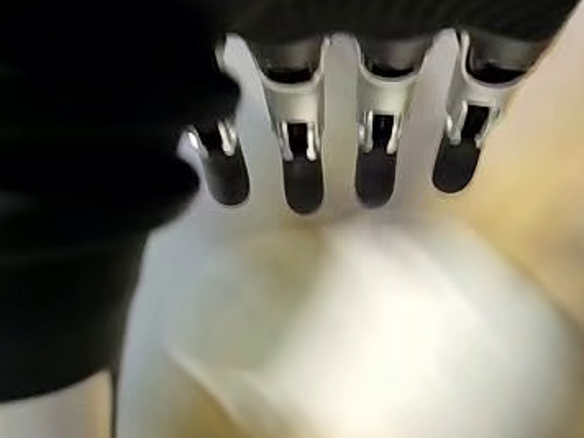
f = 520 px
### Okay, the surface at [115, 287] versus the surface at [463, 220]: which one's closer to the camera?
Going with the surface at [115, 287].

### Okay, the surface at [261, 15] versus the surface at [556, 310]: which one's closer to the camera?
Going with the surface at [261, 15].

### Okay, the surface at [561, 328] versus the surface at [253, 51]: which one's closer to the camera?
Going with the surface at [253, 51].

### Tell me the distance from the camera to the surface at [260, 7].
0.064 metres or so.

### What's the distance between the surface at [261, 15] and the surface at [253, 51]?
I get 0.044 metres.

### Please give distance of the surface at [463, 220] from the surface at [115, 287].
0.177 metres

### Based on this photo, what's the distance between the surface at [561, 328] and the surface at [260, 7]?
~0.185 metres

